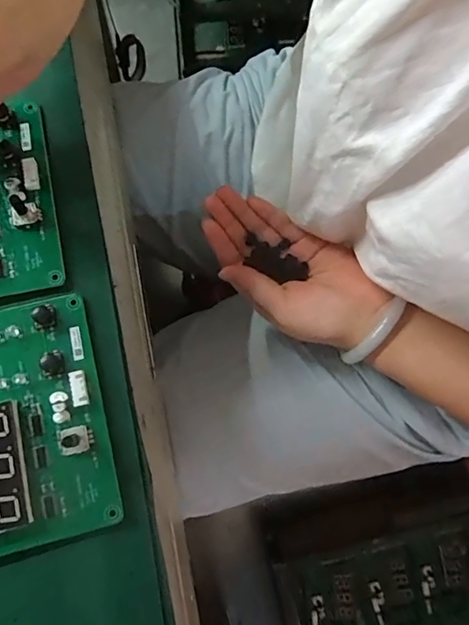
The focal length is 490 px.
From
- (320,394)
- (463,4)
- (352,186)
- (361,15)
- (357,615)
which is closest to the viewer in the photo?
(463,4)

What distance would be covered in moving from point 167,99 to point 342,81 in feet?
0.844

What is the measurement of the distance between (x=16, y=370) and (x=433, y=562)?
2.546ft

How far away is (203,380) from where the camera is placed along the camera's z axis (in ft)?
1.373

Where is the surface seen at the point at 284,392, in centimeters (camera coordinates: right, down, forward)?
(3.8, 6.1, 39.0)

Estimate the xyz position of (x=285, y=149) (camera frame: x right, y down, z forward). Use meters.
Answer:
(0.042, -0.142, 0.411)

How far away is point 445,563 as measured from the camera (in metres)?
0.802

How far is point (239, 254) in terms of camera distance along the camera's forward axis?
37.5 centimetres

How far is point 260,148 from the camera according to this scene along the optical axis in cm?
42.4

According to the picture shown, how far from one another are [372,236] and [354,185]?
3.4cm

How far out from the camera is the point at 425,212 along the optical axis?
24.2 cm

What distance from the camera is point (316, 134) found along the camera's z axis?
0.921 ft

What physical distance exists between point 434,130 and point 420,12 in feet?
0.167

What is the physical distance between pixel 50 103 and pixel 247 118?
0.207 meters

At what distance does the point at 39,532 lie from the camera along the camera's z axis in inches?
9.40

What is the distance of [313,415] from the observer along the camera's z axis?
39.6 cm

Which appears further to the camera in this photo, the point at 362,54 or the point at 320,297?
the point at 320,297

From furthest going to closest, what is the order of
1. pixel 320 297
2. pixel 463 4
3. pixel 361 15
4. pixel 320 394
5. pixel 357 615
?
pixel 357 615 > pixel 320 394 > pixel 320 297 > pixel 361 15 > pixel 463 4

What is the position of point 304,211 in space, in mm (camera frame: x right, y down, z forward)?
(47, -72, 336)

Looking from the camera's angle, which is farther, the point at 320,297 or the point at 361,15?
the point at 320,297

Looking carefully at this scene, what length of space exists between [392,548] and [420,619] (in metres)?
0.108

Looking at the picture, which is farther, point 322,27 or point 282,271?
point 282,271

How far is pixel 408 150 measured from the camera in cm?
24.0
